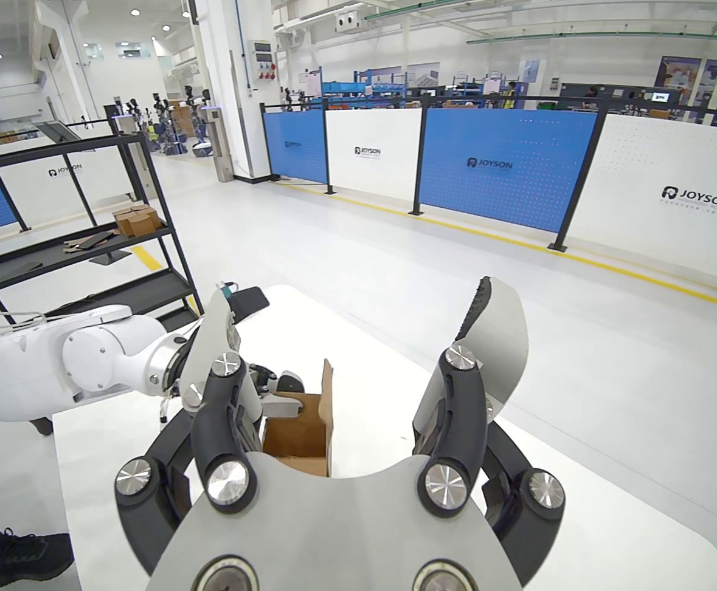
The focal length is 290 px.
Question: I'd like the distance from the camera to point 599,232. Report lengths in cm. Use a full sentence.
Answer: Point 599,232 sits 221 cm from the camera.

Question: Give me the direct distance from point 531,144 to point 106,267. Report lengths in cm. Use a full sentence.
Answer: Between point 531,144 and point 106,267, the distance is 362 cm.

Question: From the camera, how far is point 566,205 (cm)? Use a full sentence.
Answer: From where the picture was taken, point 566,205 is about 229 cm away.

